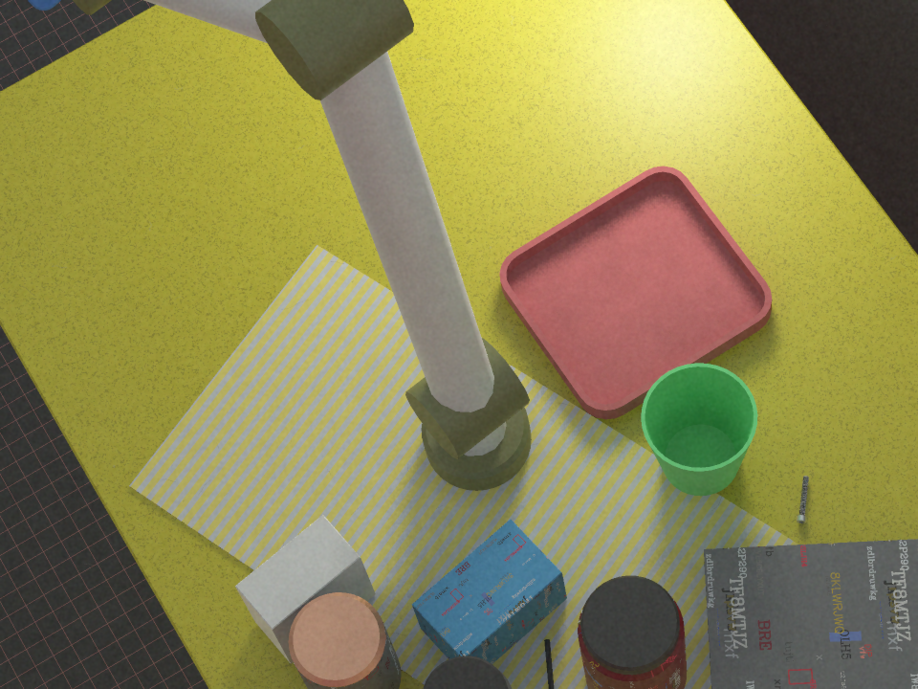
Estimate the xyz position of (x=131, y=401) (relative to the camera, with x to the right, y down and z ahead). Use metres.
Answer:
(-0.273, 0.048, 2.199)

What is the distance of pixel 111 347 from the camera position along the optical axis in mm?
2220

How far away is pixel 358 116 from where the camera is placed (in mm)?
1660

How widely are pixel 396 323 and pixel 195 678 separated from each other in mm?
859

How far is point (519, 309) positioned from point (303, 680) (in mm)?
368

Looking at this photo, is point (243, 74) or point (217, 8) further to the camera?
point (243, 74)

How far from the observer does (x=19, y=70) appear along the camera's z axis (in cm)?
325.7

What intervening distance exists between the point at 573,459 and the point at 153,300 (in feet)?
1.271

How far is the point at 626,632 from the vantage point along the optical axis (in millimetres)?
1932

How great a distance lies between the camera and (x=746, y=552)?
206.4cm

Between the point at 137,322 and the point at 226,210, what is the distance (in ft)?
0.410

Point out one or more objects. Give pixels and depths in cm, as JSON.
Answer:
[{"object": "box", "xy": [491, 597], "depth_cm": 203.0}, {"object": "bolt", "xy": [803, 500], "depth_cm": 210.3}]

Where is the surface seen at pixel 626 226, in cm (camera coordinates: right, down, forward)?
(14.1, -9.9, 221.6)

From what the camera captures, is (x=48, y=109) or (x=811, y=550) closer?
(x=811, y=550)

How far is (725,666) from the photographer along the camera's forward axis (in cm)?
203.0

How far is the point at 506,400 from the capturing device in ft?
6.698

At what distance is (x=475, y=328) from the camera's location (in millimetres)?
1956

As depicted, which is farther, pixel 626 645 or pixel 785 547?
pixel 785 547
